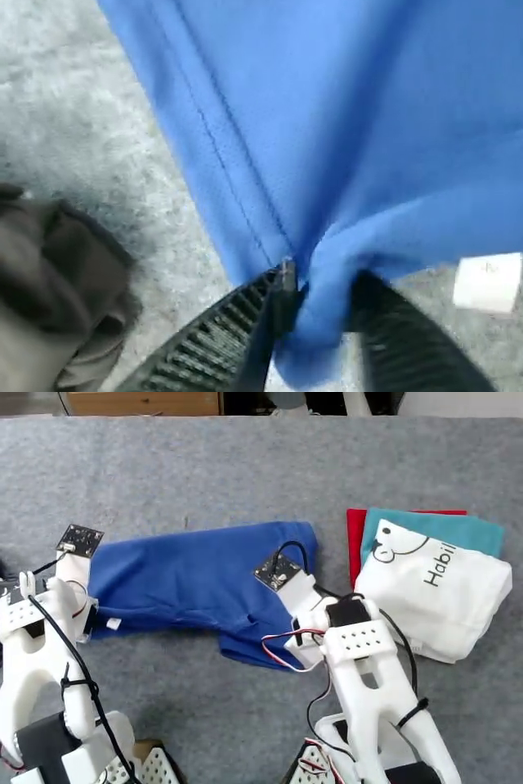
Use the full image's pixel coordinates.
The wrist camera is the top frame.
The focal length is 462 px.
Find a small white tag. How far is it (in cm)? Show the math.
Pixel: (486, 280)
Endpoints: (455, 279), (518, 284)
Apparent size = √((518 − 455)² + (284 − 279)²) = 63 px
Actual size ≈ 1.8 cm
Depth = focal length × actual size ÷ apparent size = 462 × 1.8 ÷ 63 = 13.2 cm
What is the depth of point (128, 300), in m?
0.162
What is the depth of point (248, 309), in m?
0.107
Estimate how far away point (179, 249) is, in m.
0.155
